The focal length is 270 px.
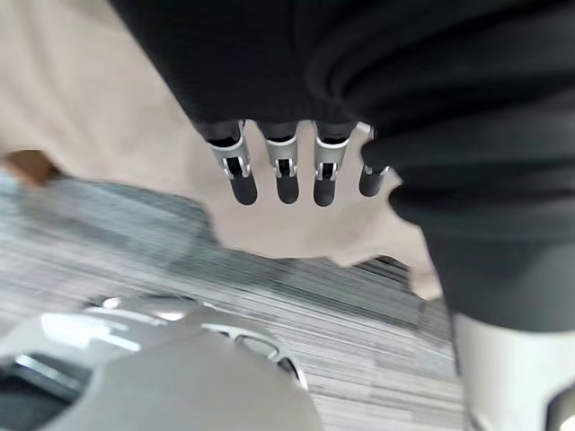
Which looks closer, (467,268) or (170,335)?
(467,268)

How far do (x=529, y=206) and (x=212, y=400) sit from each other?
16.9 cm

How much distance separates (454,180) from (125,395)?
171 mm

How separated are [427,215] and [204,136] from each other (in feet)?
0.302

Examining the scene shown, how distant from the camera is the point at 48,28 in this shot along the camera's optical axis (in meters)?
0.216

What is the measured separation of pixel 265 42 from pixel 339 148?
0.084 meters

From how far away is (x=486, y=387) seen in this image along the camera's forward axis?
7.4 centimetres

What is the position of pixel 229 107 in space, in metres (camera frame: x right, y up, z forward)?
(-0.020, 0.036, 0.083)

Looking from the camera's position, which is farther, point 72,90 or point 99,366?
point 72,90

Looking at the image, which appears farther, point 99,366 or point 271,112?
point 99,366

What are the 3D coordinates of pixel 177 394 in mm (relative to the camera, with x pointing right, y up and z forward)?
(-63, -91, 145)

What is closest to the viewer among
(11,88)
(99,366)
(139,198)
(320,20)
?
(320,20)

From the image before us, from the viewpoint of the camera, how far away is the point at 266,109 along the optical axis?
82mm

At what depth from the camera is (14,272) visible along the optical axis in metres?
0.427

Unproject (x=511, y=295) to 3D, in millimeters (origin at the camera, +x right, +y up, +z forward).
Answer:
(49, -16, 61)

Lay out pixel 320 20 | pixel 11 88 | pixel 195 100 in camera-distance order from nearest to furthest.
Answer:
pixel 320 20, pixel 195 100, pixel 11 88

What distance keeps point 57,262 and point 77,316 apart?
352mm

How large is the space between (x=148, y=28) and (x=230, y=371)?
0.176 meters

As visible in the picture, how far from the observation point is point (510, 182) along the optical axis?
53 millimetres

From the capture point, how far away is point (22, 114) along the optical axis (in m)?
0.253

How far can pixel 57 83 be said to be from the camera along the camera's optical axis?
24.7 cm

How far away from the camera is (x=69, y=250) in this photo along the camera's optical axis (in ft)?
1.493

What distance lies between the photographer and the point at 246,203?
17.8 cm
